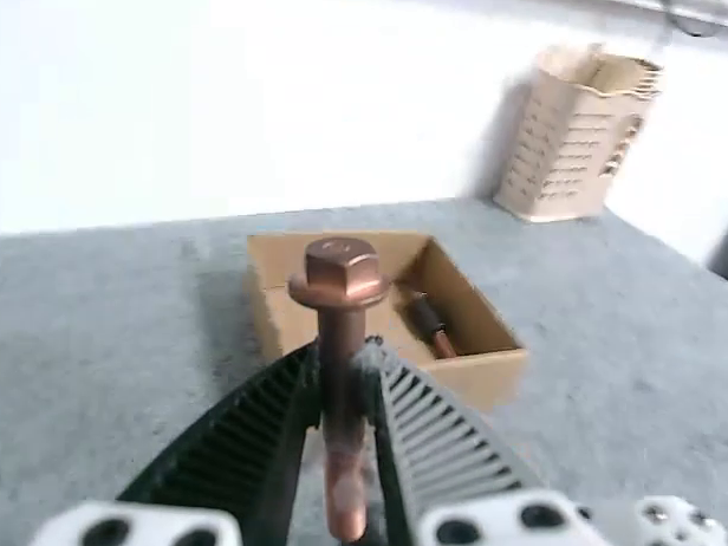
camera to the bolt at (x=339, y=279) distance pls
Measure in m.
0.099
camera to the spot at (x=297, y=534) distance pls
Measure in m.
0.268
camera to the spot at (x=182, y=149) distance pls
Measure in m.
0.469
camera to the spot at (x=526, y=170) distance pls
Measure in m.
0.650
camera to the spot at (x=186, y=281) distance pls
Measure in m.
0.431
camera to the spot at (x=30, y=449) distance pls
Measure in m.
0.283
